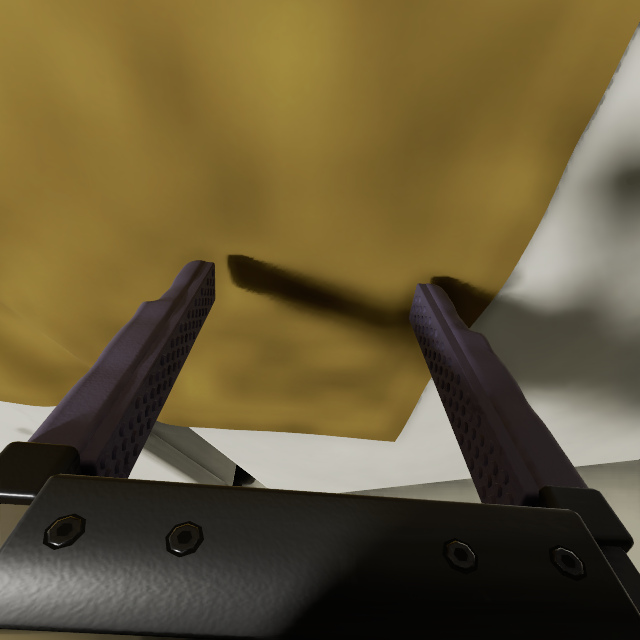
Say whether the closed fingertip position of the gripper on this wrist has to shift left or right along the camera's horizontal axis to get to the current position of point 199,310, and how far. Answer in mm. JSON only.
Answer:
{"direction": "left", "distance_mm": 40}

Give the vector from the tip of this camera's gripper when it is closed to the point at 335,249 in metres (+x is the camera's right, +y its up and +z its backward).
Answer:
(0.008, 0.018, -0.005)

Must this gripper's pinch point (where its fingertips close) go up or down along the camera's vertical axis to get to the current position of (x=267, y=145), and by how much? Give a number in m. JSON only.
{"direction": "up", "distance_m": 0.048}

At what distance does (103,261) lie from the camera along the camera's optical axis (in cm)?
18.2

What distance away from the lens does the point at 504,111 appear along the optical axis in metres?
0.13

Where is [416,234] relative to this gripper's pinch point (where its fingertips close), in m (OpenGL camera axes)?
(0.041, 0.023, 0.001)

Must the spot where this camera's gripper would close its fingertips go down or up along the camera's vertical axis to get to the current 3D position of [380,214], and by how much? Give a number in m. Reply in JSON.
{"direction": "up", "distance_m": 0.029}

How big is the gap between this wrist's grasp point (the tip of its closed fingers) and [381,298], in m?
0.04

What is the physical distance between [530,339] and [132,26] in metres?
0.22

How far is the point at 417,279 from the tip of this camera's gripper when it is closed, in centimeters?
4.9

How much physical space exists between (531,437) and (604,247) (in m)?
0.12

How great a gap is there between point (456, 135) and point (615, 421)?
0.813ft

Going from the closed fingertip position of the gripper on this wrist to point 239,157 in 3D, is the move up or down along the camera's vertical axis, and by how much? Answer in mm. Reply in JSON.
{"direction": "up", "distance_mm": 46}

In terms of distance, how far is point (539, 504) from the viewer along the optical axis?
3.11 inches

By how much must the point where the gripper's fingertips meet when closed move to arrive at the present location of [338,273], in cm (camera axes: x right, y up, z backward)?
(1.0, 0.9, -1.5)

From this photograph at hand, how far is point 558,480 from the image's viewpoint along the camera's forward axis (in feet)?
0.27

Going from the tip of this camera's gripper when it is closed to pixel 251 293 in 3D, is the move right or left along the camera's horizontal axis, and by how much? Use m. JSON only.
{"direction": "left", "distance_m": 0.031}

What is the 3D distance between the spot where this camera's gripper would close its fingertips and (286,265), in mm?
22

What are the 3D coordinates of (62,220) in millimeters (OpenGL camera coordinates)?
(-105, 41, -167)

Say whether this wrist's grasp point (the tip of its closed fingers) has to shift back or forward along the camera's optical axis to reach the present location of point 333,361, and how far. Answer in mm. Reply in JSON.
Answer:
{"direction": "forward", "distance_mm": 64}
